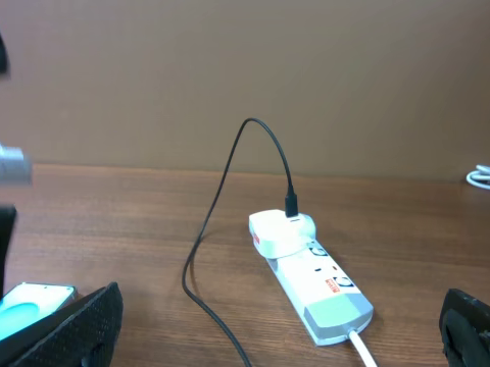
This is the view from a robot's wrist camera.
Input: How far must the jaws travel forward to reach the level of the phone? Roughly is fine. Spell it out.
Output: seven inches
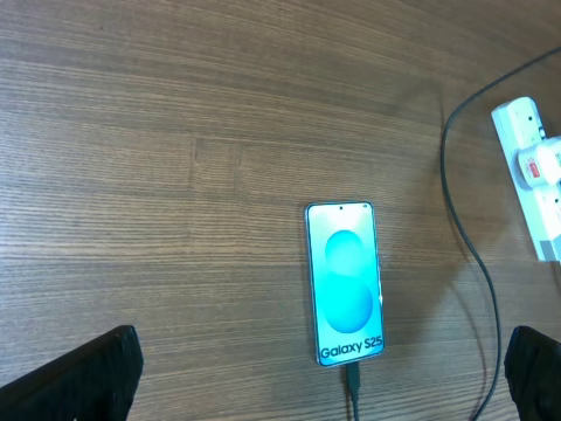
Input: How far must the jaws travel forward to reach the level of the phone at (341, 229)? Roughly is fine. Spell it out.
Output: nine inches
